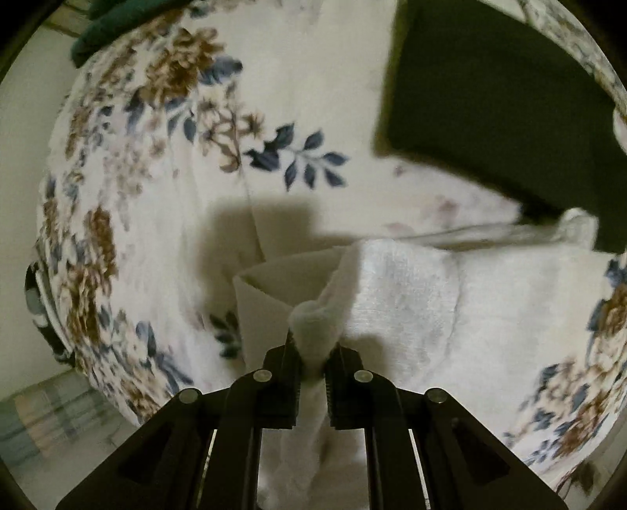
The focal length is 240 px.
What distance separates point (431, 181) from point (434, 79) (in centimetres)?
7.9

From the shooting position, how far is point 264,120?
0.186 meters

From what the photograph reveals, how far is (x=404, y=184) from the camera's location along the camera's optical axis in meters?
0.166

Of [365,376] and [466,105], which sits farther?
[466,105]

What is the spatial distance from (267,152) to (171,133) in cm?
13.4

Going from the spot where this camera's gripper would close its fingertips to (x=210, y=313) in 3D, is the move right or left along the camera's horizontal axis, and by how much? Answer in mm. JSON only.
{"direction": "left", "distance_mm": 101}

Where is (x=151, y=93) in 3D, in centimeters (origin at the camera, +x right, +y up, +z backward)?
(-22.3, 24.1, -21.2)

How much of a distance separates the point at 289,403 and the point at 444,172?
177 mm

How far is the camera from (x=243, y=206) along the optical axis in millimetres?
198

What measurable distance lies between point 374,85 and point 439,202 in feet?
0.377

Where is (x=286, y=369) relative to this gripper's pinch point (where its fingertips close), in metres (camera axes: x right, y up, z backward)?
(-0.010, 0.000, 0.048)

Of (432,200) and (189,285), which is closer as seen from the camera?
(432,200)

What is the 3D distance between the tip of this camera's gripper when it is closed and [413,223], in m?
0.109

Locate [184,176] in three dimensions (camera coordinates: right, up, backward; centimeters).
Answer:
(-12.9, 9.2, -20.9)

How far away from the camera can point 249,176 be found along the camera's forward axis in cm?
19.4

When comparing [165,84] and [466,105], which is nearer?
[466,105]

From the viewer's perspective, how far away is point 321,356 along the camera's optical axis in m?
0.092

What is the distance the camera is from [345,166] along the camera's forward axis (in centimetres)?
17.6

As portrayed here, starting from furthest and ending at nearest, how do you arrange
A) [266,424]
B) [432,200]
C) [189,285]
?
[189,285] > [432,200] > [266,424]

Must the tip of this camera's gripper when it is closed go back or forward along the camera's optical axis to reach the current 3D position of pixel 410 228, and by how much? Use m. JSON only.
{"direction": "forward", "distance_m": 0.039}

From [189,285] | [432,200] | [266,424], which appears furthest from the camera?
[189,285]

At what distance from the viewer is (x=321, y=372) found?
0.093m

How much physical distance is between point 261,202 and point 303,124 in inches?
3.02

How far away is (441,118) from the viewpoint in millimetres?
118

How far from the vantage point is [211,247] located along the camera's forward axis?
8.28 inches

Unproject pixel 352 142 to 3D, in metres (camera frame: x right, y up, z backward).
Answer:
(0.032, 0.099, -0.172)

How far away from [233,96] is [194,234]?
0.145 m
